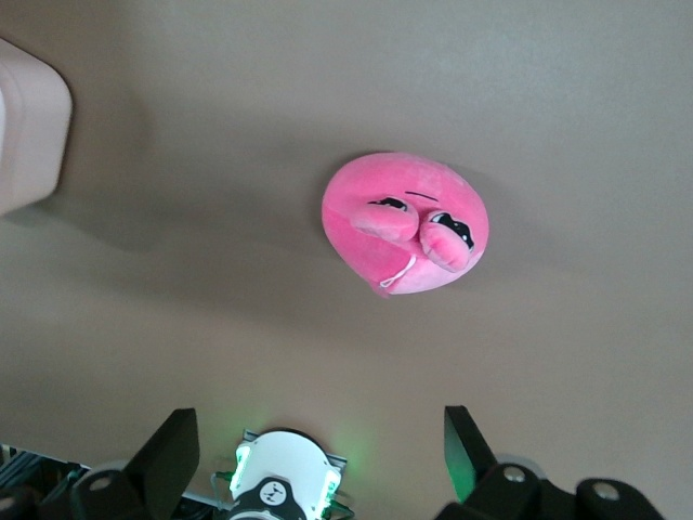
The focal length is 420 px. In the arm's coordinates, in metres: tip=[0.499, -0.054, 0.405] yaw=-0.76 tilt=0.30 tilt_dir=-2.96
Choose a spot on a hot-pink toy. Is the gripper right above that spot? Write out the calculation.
Hot-pink toy: pixel (405, 221)
Spot straight below the gripper: (379, 242)
Offset right in the image ≈ 0.022 m
Offset up in the image ≈ 0.019 m
Image right, in the arm's axes = (cos(yaw), sin(yaw)) = (cos(-0.76), sin(-0.76)) = (0.725, -0.689)
Image up, in the arm's axes = (-sin(yaw), cos(yaw)) = (0.689, 0.725)
Move = offset right × image right + offset up × image up = 0.022 × (0.725, -0.689) + 0.019 × (0.689, 0.725) = (0.029, -0.001) m
Target = tip + move = (0.499, -0.054) + (0.029, -0.001) = (0.528, -0.055) m
Distance to move = √(0.029² + (-0.001)²) = 0.029 m
Lined up (within 0.02 m)? 0.029 ≥ 0.02, so no
